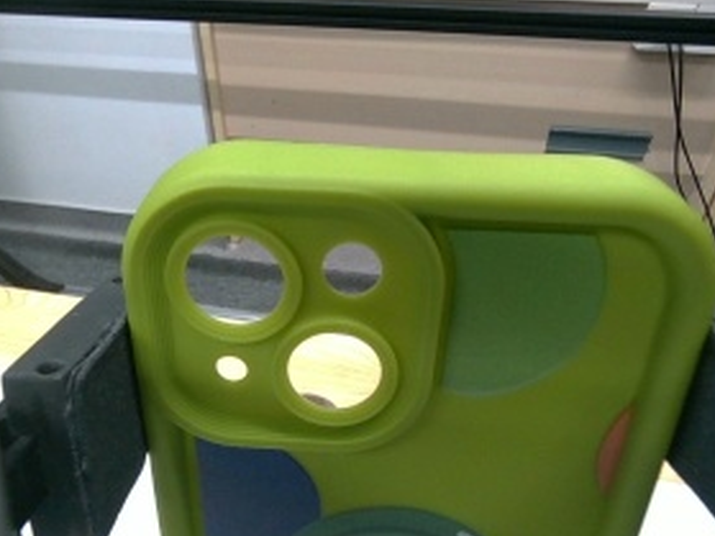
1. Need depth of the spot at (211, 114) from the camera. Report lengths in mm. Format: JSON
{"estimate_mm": 1362}
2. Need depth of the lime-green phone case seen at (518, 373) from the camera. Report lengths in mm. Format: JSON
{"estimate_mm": 71}
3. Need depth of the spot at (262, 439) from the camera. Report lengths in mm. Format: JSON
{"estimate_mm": 77}
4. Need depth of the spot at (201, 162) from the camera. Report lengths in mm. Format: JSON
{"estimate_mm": 62}
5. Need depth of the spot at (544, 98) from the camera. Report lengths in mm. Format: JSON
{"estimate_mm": 1210}
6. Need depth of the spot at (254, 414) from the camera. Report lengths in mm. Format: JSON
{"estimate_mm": 78}
